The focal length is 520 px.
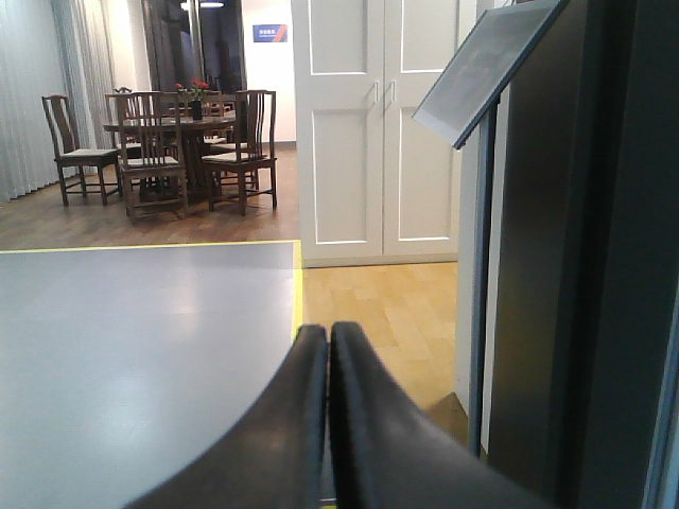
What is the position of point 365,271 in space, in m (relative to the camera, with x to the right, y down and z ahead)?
(0.212, 0.195, 2.814)

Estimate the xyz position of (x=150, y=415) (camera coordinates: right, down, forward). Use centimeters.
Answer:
(-58.1, 59.1, 173.0)

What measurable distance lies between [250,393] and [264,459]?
183.2 cm

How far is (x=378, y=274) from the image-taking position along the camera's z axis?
2.79 meters

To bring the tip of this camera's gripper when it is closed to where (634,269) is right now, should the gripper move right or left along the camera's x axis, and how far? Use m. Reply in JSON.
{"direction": "right", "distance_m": 0.212}

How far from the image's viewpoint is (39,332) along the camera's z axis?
7.817 feet

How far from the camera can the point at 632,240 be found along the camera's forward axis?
34.7 cm

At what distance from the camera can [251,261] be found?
10.111 ft

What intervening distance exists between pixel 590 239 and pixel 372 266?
2592 millimetres

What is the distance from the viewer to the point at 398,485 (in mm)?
60

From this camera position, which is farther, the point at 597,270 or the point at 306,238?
the point at 306,238

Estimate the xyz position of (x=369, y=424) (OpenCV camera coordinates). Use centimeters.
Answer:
(0.6, 2.8, 7.6)

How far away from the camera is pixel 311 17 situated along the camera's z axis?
254.3 centimetres

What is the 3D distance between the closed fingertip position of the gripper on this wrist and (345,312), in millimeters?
2278

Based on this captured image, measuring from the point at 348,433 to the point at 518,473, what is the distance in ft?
3.98

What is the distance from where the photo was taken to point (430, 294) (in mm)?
2484

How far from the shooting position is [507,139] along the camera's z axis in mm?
1066

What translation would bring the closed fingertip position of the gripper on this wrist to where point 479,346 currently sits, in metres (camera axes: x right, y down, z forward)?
(0.265, 0.161, 0.786)

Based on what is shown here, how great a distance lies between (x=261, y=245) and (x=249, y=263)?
33.1 centimetres

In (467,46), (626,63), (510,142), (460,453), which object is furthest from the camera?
(510,142)

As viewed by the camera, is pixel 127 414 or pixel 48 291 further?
pixel 48 291

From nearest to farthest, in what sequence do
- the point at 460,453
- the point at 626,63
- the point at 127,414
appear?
the point at 460,453 < the point at 626,63 < the point at 127,414

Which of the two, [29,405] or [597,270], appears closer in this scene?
[597,270]

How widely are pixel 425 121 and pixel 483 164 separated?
0.12m

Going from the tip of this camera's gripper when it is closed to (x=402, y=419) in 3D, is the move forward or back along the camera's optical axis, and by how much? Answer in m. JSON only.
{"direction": "back", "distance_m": 0.043}

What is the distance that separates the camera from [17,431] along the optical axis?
1.69m

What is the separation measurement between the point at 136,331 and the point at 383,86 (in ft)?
5.49
